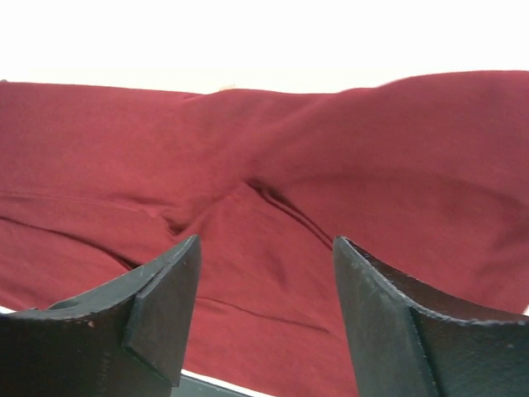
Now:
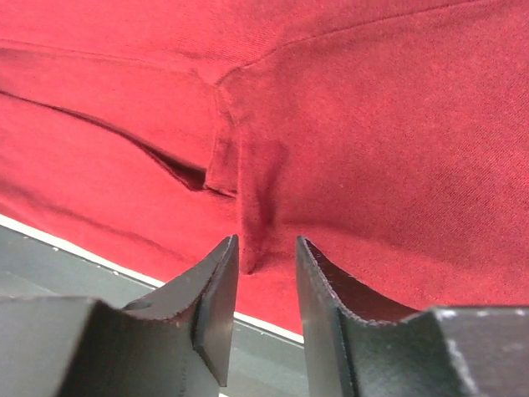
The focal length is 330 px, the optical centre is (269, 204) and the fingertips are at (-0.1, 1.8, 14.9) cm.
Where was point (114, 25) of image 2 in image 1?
[93, 184]
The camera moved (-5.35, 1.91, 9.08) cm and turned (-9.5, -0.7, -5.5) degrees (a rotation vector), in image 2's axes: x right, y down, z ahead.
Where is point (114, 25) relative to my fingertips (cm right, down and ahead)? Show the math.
Same point in image 1: (93, 184)
Lens distortion: small
Corrected for the turn = (93, 184) rotated by (9.5, 0.7, 5.5) degrees = (99, 111)
Parallax in y = 111 − 25 = 86 px
Pixels from centre = 111 − 204 = -93 px
Depth = (focal length × move down − pixels from centre × move ahead) / parallax = (330 × 1.91 − (-93) × 9.08) / 86 = (630.3 − (-844.44)) / 86 = 1474.74 / 86 = 17.1 cm
Right of the camera ≈ -8.2 cm
Down from the camera ≈ -9.4 cm
Offset = (right, down, depth) − fingertips = (-8.2, -9.4, 17.1) − (-0.1, 1.8, 14.9) = (-8.1, -11.2, 2.2) cm
Between the fingers? no
